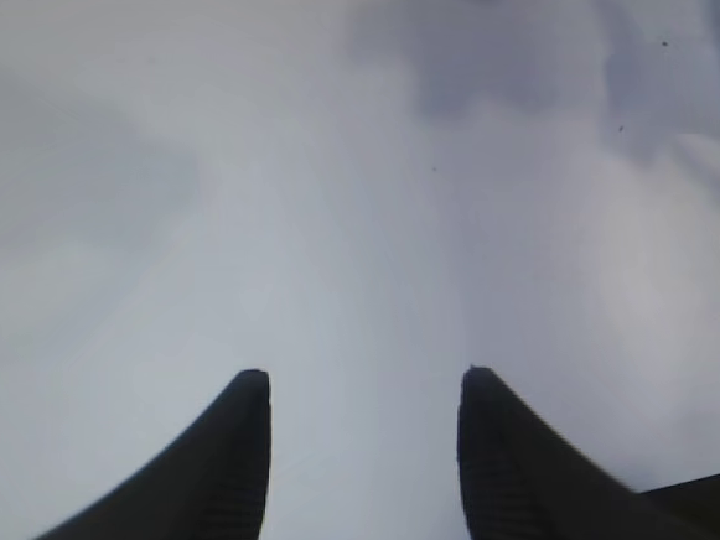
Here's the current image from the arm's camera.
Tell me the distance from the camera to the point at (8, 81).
Around 26 cm
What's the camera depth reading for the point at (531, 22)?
Around 27 cm
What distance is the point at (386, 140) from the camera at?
Around 27 cm
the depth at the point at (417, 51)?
Around 27 cm
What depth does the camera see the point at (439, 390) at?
Around 29 cm
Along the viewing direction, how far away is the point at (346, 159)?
Around 27 cm
